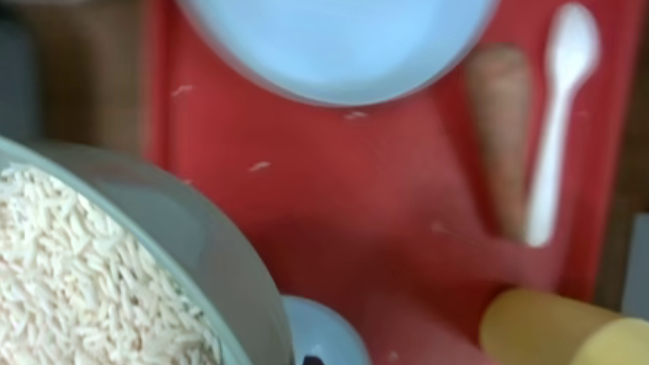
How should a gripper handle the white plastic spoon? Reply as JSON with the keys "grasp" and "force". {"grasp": "pinch across the narrow handle", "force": "gentle"}
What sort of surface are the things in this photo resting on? They are resting on a red tray, with a brown surface partly visible around it.
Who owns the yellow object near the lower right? The photo can't show who owns it, so I can't tell.
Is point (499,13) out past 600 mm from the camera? No
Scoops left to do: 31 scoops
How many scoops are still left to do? There are 31 scoops left to do.
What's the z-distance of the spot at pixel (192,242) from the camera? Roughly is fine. 84 mm
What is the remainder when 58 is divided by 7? The remainder is 2, because 7 times 8 is 56.
